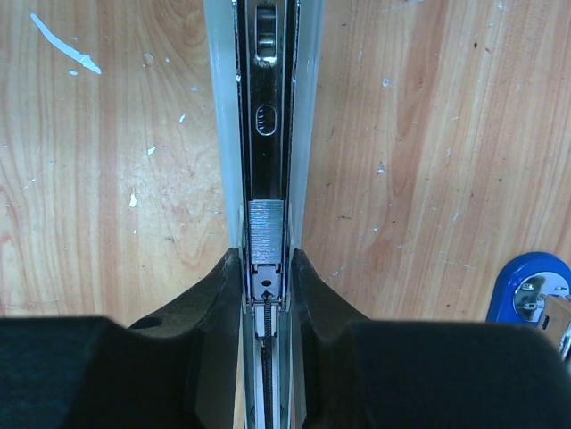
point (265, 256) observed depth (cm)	12.8
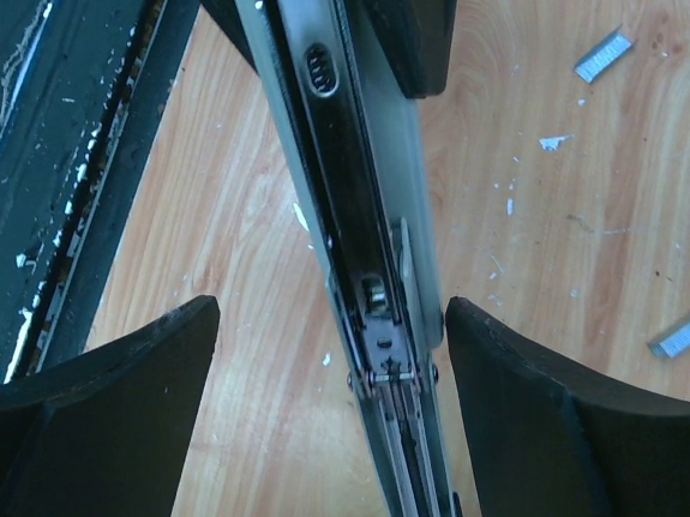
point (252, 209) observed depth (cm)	26.6
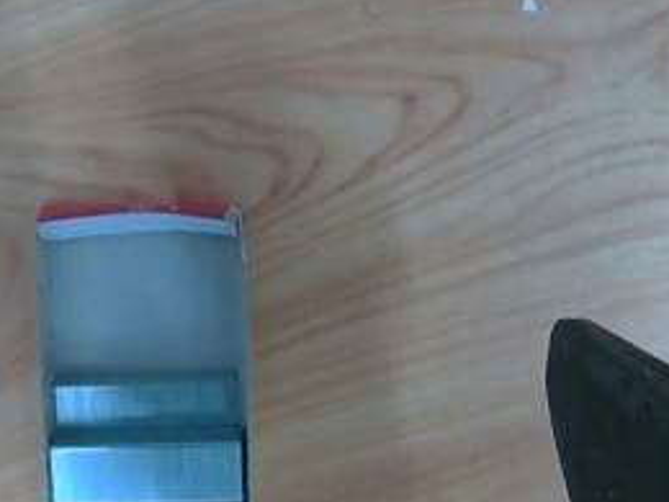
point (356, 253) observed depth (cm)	19.6
